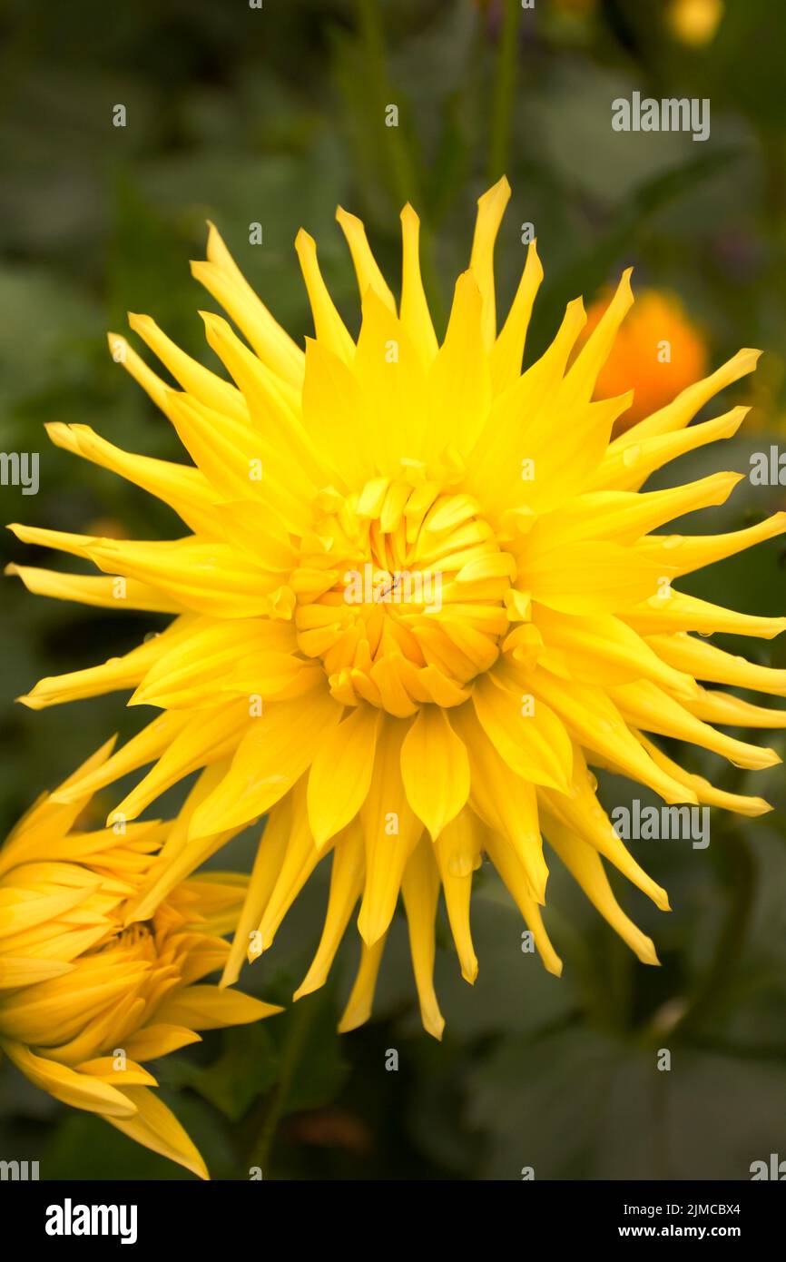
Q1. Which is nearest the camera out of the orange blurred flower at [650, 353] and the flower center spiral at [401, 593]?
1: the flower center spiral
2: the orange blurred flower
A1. 1: the flower center spiral

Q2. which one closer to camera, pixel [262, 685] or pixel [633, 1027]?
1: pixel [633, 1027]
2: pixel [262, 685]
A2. 2: pixel [262, 685]

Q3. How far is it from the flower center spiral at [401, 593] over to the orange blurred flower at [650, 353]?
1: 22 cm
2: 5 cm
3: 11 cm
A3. 1: 22 cm

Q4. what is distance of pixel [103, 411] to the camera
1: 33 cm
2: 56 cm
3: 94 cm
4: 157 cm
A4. 2: 56 cm

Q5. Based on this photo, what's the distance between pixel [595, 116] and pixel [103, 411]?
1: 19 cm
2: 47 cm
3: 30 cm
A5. 1: 19 cm

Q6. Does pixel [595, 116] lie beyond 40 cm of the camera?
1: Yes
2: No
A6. 1: Yes

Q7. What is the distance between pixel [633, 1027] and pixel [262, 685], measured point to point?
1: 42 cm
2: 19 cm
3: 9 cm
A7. 2: 19 cm

